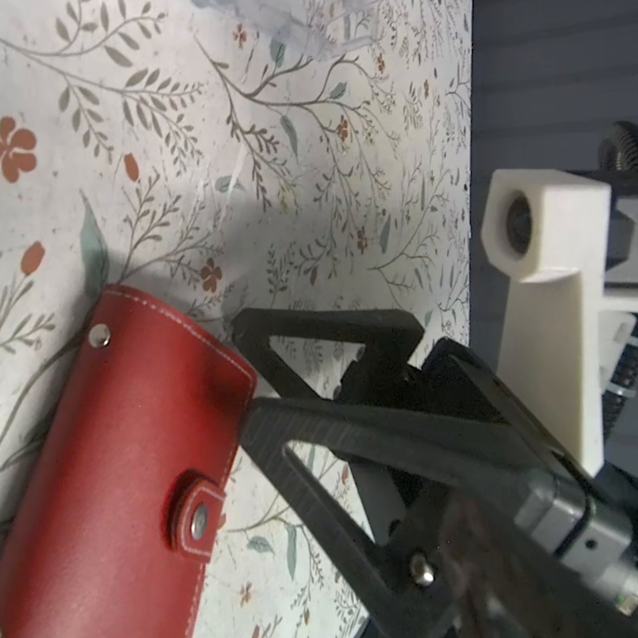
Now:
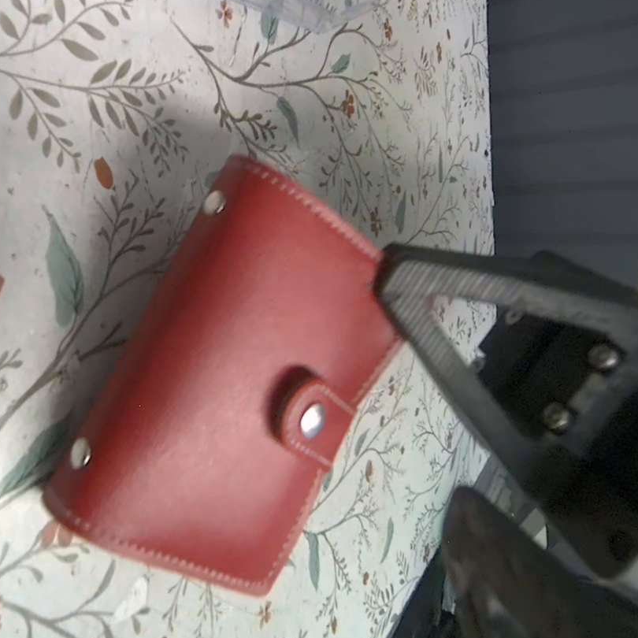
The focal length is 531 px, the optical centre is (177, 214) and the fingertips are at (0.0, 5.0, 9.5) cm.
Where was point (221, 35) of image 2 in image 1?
[236, 54]
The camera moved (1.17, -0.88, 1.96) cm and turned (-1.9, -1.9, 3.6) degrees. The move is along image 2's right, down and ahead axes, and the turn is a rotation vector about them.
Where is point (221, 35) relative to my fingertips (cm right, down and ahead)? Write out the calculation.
Match in image 1: (236, 54)
Lens distortion: small
With the camera's turn undone = (236, 54) rotated by (1.9, 1.9, -3.6) degrees = (244, 30)
Shift in x = 244 - 221 = 23 px
Pixels from centre = 244 - 177 = 67 px
Depth = (focal length · move right - pixels from centre · move ahead) / shift = (531 · 1.17 - 67 · 1.96) / 23 = (621.27 - 131.32) / 23 = 489.95 / 23 = 21.3 cm
Right of the camera ≈ 1.8 cm
Down from the camera ≈ -6.8 cm
From the fingertips = (right, down, depth) - fingertips = (1.8, -6.8, 21.3) - (0.0, 5.0, 9.5) = (1.8, -11.8, 11.8) cm
Between the fingers? no
